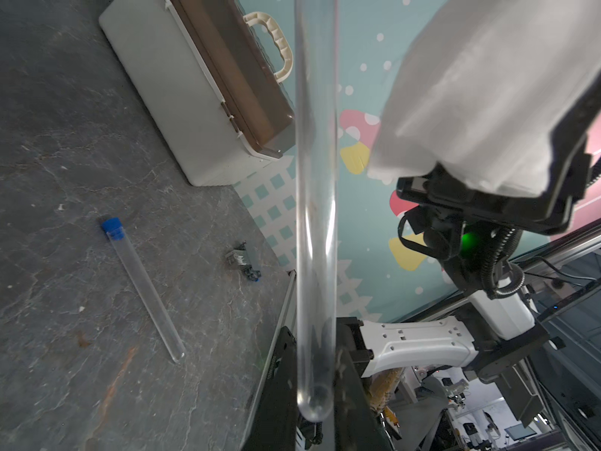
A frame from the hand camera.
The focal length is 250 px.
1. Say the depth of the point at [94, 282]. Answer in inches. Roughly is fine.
10 in
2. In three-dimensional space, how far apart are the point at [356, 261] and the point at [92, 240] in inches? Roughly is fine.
22 in
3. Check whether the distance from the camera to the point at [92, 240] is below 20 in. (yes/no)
Yes
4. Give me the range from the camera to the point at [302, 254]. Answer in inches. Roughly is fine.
3 in
